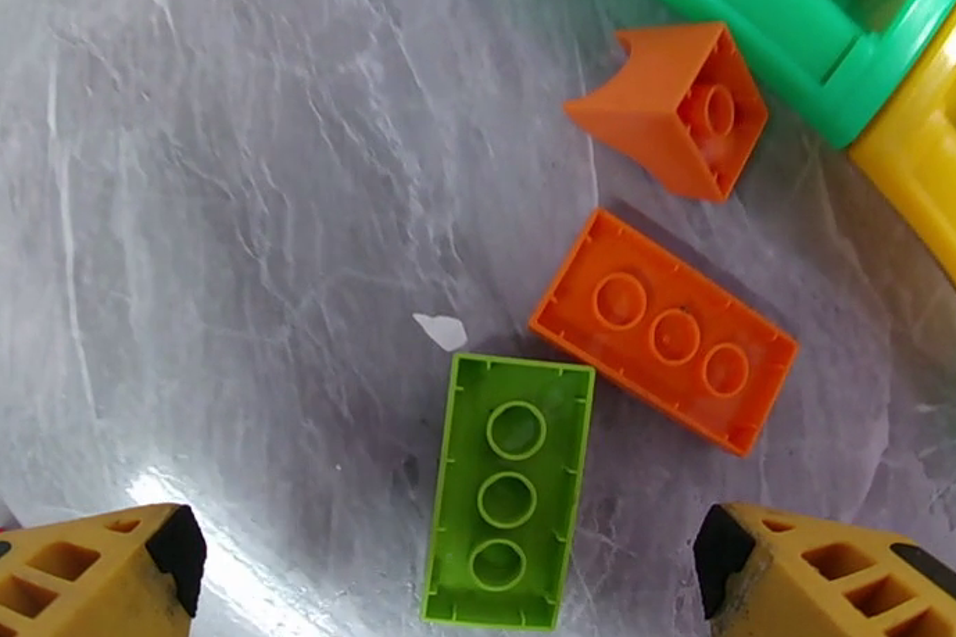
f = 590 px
| tool tip to the light green rectangular plastic brick at (x=516, y=414) along axis | 1.5 inches |
| the light green rectangular plastic brick at (x=516, y=414) horizontal side vs hand | Right |
